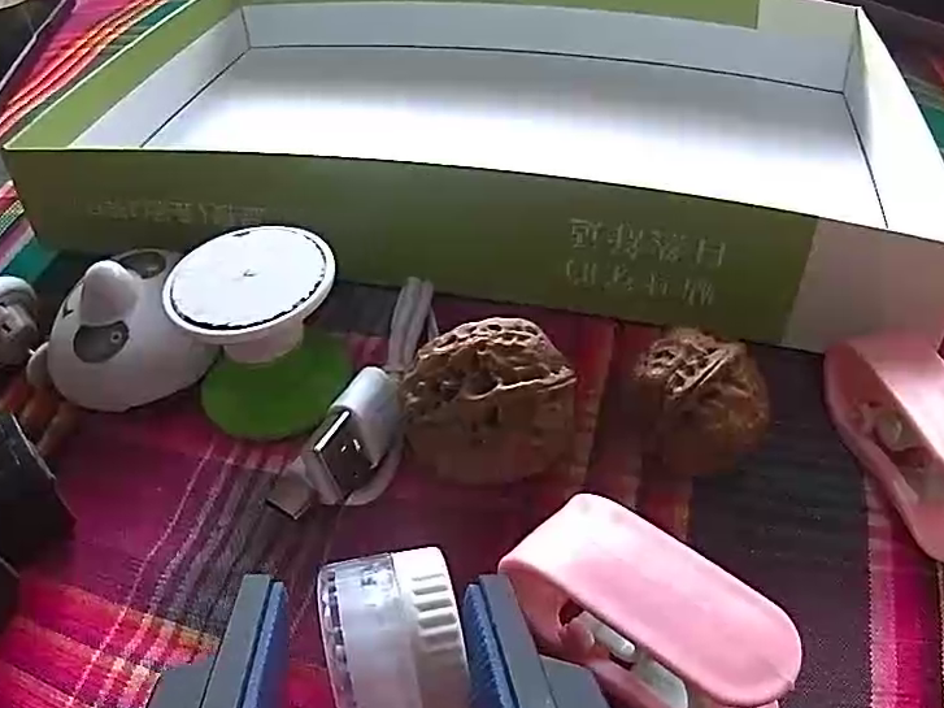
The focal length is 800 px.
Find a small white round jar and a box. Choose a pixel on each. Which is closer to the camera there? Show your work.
Small white round jar: pixel (394, 646), depth ≈ 10.4 cm
Box: pixel (439, 217), depth ≈ 16.8 cm
Depths: 10.4 < 16.8
Closer to the camera: small white round jar
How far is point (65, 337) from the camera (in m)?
0.168
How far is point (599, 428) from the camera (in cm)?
15.5
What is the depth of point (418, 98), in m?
0.258
